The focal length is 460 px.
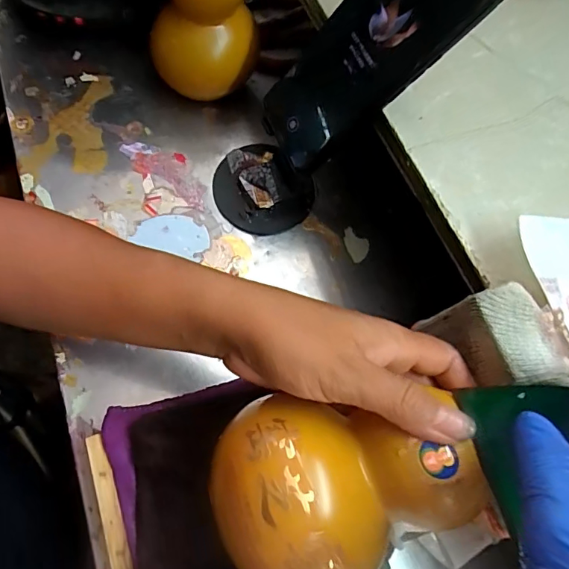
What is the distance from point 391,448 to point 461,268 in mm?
130

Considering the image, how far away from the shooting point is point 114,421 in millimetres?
299

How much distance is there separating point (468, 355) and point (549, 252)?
2.83 inches

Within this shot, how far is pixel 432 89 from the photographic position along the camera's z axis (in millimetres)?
333

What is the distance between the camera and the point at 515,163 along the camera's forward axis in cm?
32.5

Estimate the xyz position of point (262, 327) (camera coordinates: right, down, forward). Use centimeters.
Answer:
(-1.3, 2.0, 22.3)

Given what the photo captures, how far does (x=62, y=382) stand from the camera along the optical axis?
338 millimetres

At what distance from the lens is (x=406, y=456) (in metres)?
0.227

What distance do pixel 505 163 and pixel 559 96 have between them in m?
0.073

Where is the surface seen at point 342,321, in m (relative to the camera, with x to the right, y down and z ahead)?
(0.025, 0.017, 0.234)

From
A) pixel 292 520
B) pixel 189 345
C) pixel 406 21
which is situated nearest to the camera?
pixel 292 520

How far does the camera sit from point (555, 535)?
0.538 feet

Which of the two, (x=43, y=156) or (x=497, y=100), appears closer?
(x=497, y=100)

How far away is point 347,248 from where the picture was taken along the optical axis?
43.3 cm

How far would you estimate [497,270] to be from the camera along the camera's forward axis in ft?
0.949

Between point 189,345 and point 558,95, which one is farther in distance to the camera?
point 558,95

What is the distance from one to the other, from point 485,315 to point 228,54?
31.9 cm

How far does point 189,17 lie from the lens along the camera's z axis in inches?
14.80

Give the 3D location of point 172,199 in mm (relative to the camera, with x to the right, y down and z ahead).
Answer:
(-105, -78, 409)

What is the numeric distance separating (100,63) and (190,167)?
0.158 m

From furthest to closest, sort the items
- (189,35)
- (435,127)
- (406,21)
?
(189,35) → (435,127) → (406,21)

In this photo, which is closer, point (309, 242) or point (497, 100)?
point (497, 100)

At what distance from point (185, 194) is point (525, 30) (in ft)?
0.939
